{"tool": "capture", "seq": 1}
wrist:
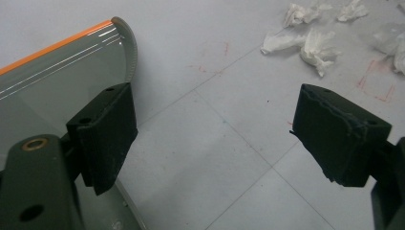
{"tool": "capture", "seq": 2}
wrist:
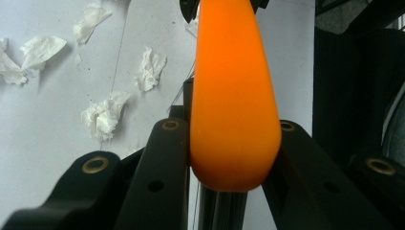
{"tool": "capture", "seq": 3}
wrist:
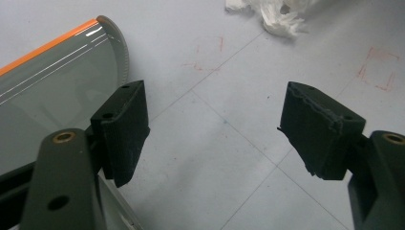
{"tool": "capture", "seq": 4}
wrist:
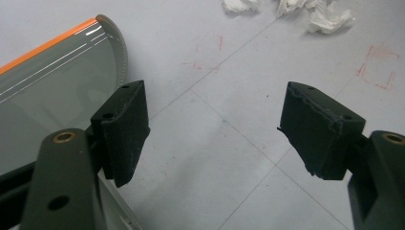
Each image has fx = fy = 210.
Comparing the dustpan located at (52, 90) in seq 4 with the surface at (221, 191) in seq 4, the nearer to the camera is the surface at (221, 191) in seq 4.
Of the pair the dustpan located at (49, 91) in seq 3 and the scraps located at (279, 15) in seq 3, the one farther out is the scraps.
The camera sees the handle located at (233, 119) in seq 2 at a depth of 0.071 m.
